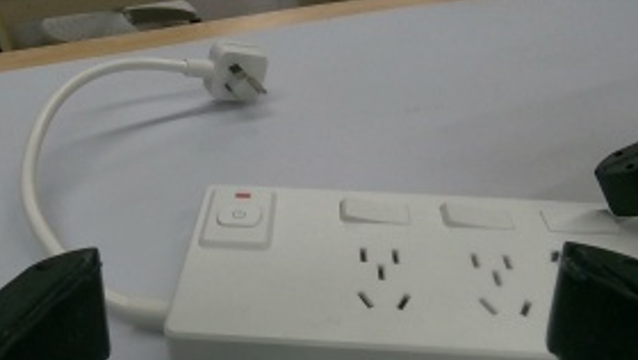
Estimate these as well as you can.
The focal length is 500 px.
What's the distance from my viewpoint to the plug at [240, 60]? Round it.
Roughly 31 cm.
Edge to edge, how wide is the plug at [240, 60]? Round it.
Roughly 3 cm.
